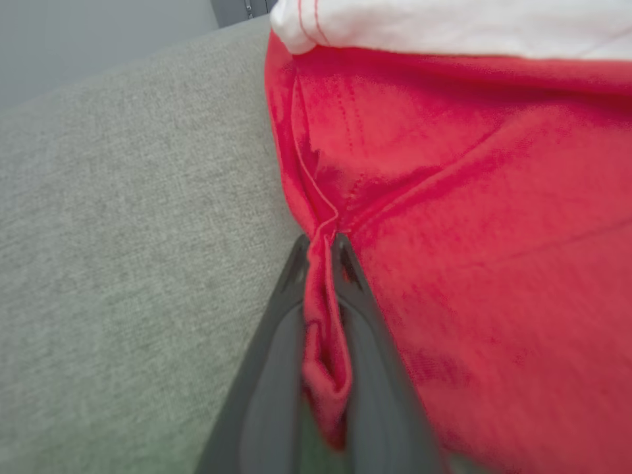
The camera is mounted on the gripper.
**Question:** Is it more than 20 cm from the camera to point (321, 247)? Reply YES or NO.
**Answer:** NO.

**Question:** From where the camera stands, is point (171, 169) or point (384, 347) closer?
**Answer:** Point (384, 347).

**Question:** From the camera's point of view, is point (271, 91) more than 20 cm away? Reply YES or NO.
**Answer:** NO.

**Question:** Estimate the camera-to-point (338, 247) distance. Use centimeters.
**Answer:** About 8.7 cm.

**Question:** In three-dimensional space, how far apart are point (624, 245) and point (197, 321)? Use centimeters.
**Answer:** About 11.6 cm.

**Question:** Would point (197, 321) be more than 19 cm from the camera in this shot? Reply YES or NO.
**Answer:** NO.

